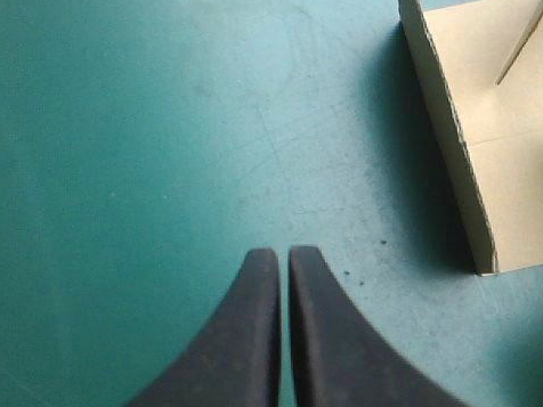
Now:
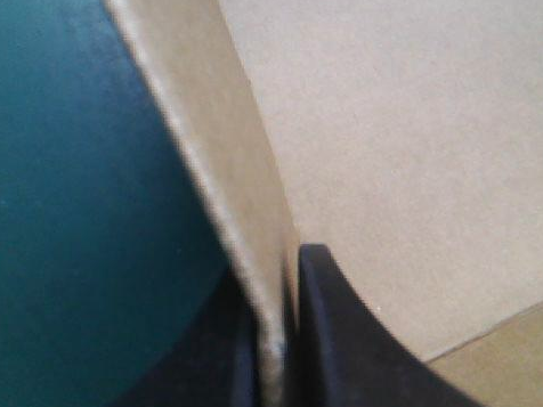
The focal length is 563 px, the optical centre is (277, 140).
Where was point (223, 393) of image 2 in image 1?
on the gripper
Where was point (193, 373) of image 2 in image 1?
on the gripper
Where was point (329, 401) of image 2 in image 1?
on the gripper
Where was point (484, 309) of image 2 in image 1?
out of view
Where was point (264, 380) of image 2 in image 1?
on the gripper
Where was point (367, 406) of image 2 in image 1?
on the gripper
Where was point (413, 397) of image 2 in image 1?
on the gripper
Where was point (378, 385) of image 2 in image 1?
on the gripper
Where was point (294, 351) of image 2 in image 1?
on the gripper
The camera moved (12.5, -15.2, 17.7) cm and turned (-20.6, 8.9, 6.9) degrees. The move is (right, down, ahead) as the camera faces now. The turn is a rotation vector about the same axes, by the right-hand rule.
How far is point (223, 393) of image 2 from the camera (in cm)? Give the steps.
In image 1: it moves with the camera, so can't triangulate
Depth ≈ 6.8 cm
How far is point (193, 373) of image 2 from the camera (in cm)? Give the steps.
In image 1: it moves with the camera, so can't triangulate
Depth ≈ 7.3 cm
